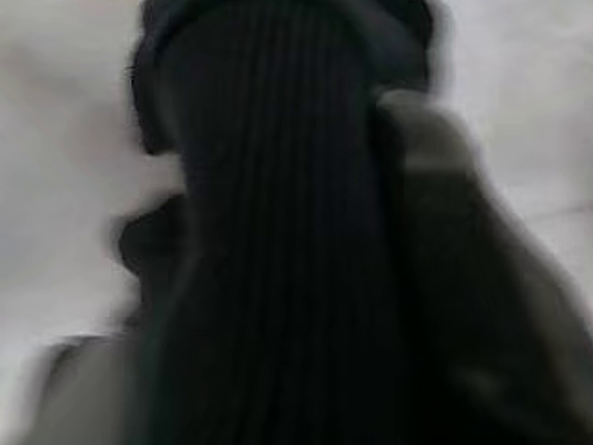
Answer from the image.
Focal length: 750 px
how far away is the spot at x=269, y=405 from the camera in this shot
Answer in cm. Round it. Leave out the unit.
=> 8
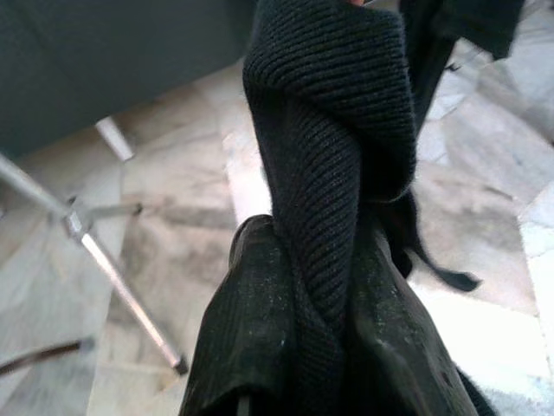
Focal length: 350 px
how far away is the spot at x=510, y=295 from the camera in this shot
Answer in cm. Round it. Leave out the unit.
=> 72
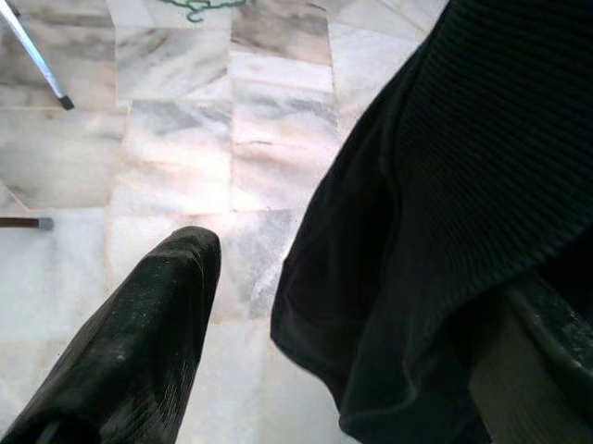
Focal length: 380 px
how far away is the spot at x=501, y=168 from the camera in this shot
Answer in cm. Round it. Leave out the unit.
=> 6
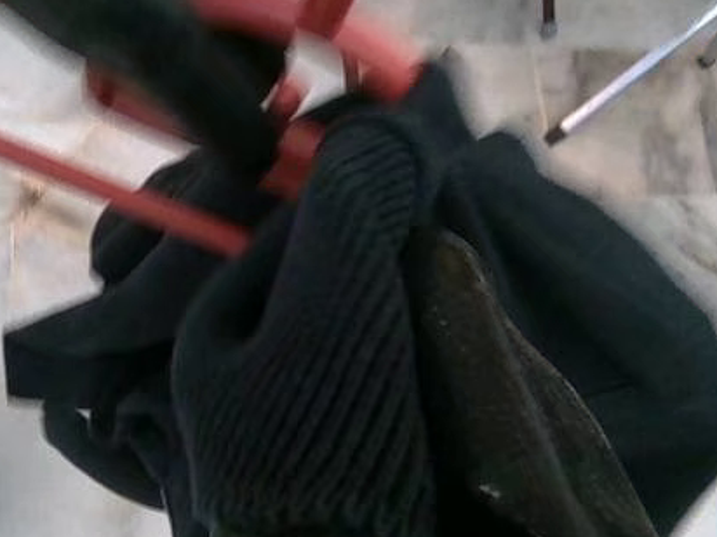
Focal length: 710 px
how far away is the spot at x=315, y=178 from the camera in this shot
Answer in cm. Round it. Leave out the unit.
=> 8
